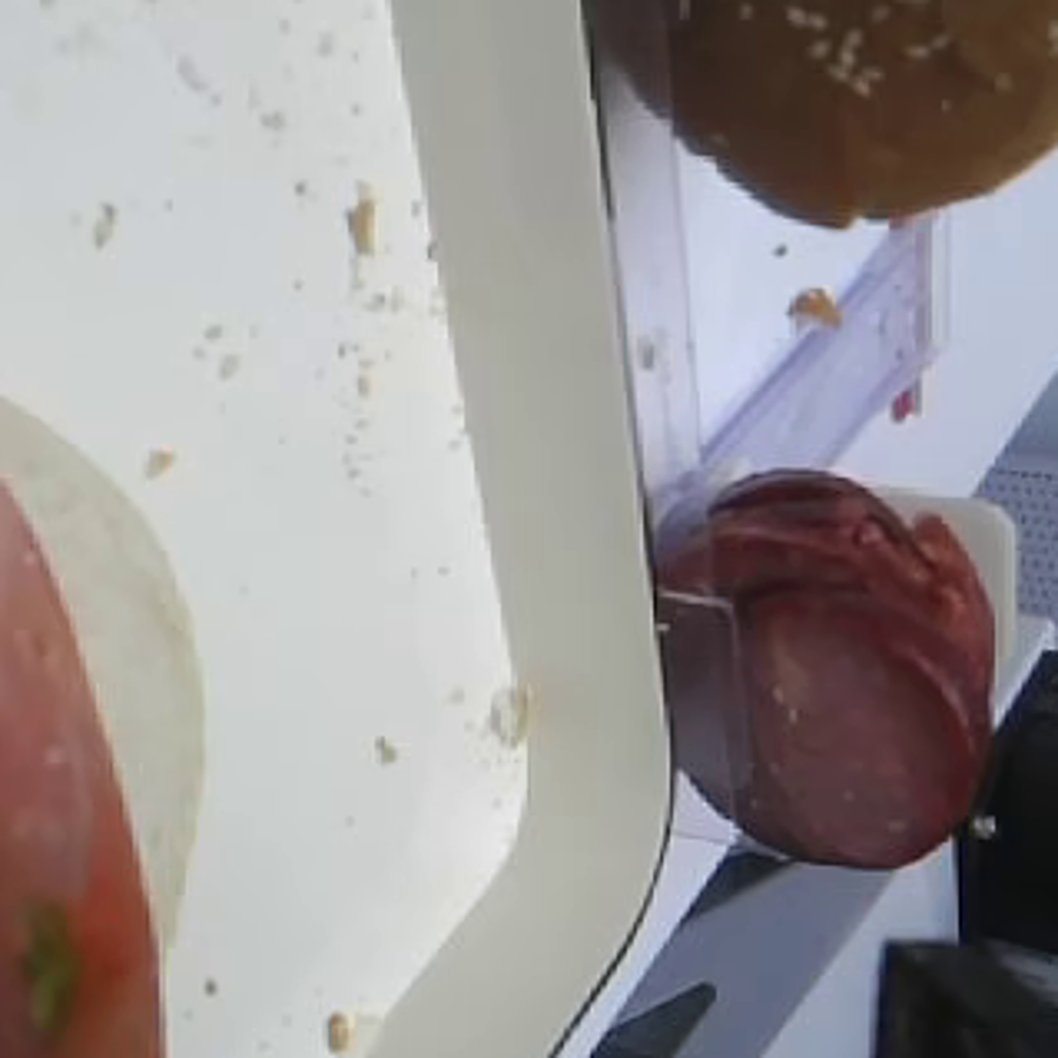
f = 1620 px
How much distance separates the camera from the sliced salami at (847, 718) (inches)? 10.6
